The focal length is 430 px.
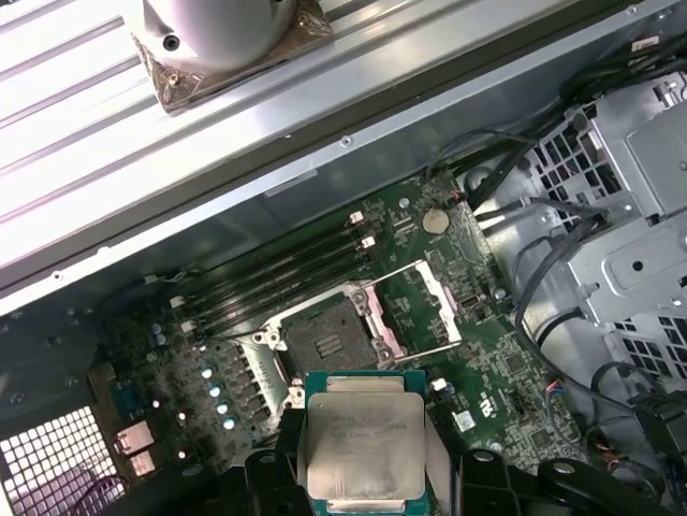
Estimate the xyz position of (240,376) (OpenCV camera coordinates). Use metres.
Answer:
(-0.074, 0.085, 0.317)

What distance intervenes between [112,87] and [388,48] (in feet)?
0.802

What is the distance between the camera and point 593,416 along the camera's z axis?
0.315 meters

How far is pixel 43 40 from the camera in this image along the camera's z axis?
377mm

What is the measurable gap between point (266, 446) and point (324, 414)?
18.5 cm

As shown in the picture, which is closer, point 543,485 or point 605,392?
point 543,485

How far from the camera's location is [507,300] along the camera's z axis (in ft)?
1.058

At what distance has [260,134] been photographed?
36.2 cm

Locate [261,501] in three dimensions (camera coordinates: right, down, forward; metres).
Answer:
(-0.018, 0.054, 0.095)

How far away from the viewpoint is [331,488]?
152mm

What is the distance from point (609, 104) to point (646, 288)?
0.362 feet

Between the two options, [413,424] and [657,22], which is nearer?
[413,424]

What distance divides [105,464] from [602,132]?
0.377 m

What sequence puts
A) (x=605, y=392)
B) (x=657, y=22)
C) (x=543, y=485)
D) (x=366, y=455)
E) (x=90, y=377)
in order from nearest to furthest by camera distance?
(x=543, y=485), (x=366, y=455), (x=657, y=22), (x=90, y=377), (x=605, y=392)

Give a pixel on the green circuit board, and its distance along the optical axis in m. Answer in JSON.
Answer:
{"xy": [483, 367], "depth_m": 0.321}

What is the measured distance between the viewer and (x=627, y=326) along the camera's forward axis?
1.022 ft

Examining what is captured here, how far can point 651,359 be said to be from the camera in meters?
0.301

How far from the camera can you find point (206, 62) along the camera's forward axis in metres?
0.343
